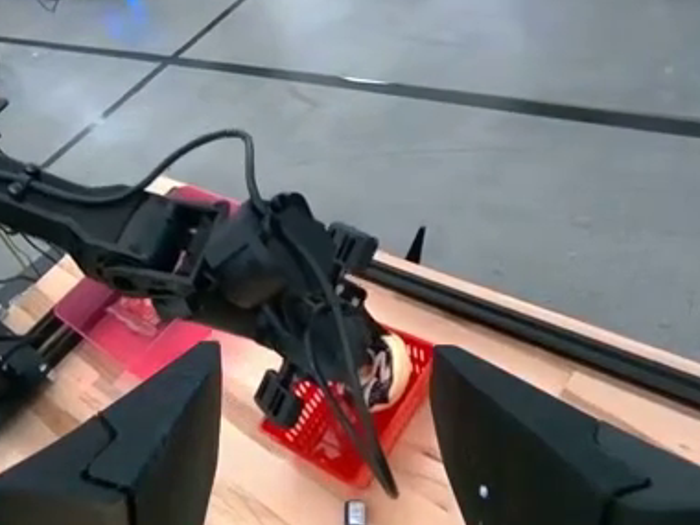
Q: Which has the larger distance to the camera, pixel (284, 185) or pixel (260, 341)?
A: pixel (284, 185)
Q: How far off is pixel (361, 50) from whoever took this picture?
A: 2.91 metres
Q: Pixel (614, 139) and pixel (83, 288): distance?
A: 1.79 metres
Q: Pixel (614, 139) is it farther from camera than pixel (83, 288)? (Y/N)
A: Y
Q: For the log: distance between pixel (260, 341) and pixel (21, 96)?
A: 4.17 metres
